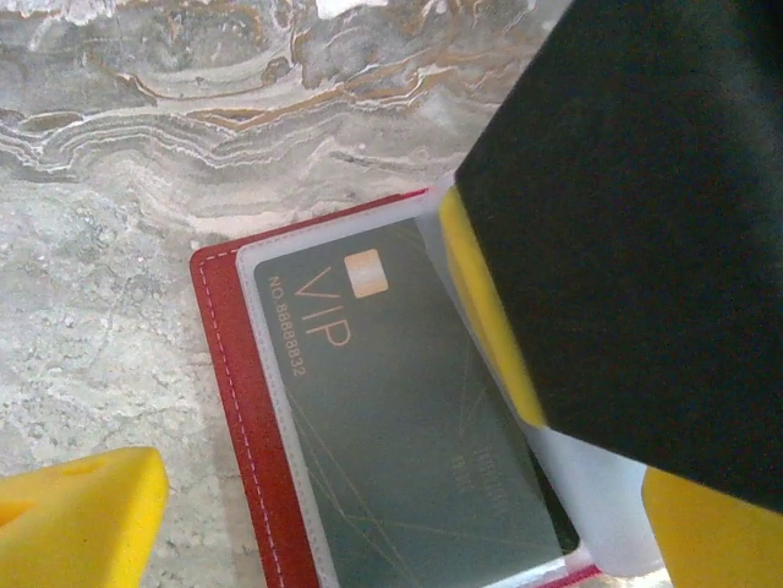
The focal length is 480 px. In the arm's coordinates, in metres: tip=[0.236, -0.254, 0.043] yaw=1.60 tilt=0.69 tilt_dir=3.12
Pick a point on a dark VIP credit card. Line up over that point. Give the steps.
Dark VIP credit card: pixel (425, 480)
Where the gripper would land: (400, 464)
Offset right in the image ≈ 0.006 m
Offset up in the image ≈ -0.003 m
Image right, in the arm's axes = (cos(yaw), sin(yaw)) = (cos(1.60), sin(1.60)) = (-0.029, 1.000)
Image up, in the arm's axes = (-sin(yaw), cos(yaw)) = (-1.000, -0.029)
Move = offset right × image right + offset up × image up = 0.006 × (-0.029, 1.000) + (-0.003) × (-1.000, -0.029) = (0.003, 0.006) m
New position = tip + move = (0.236, -0.254) + (0.003, 0.006) = (0.239, -0.248) m
Distance to move = √(0.003² + 0.006²) = 0.007 m
Already lined up (within 0.02 m)? 0.007 < 0.02, so yes
